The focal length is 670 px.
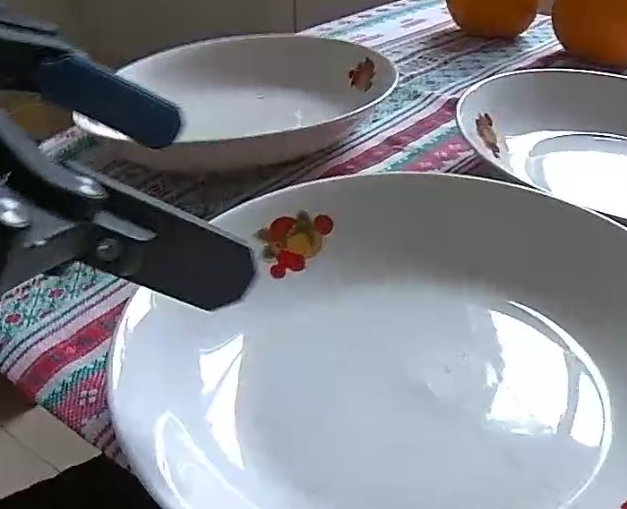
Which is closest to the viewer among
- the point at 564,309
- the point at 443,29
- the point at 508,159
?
the point at 564,309

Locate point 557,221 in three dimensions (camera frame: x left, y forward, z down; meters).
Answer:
(-0.088, 0.234, -0.014)

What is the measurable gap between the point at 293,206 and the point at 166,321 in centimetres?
7.1

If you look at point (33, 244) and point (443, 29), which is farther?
point (443, 29)

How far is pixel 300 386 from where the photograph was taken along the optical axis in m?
0.207

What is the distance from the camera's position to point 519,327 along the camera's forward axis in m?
0.217

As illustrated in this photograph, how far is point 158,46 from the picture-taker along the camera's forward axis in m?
1.764

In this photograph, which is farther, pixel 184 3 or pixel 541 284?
pixel 184 3

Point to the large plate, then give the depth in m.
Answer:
[432,389], 0.197 m

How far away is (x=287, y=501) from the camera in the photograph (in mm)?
165

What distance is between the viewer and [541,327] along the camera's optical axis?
21.6 centimetres

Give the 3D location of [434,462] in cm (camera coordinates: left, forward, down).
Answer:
(-3.3, 17.4, 5.6)

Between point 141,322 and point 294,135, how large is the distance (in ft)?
0.459

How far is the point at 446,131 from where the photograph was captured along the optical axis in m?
0.371

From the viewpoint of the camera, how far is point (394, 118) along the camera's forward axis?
38.9cm

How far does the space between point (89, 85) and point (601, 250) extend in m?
0.189

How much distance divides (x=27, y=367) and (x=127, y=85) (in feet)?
0.345

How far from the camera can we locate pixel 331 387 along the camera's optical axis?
0.672 feet
